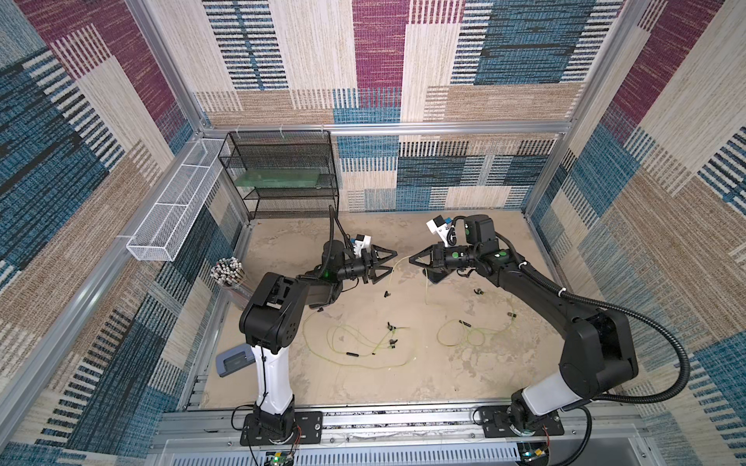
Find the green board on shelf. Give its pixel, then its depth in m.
(256, 178), 0.996 m
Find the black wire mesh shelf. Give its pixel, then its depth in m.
(288, 171), 1.091 m
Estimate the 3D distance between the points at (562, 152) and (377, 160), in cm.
64.7
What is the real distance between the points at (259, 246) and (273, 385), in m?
0.650
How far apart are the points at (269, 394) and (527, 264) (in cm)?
59.4
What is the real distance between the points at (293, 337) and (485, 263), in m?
0.429
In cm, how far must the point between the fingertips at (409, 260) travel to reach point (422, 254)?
4.2
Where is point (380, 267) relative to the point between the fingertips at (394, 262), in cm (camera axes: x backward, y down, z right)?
-3.3, 1.8, -4.2
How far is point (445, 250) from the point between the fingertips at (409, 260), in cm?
10.4
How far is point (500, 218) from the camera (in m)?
1.233
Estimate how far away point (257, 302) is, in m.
0.555
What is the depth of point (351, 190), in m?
1.186
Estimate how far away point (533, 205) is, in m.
1.228
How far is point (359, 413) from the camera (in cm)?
78.2
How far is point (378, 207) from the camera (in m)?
1.253
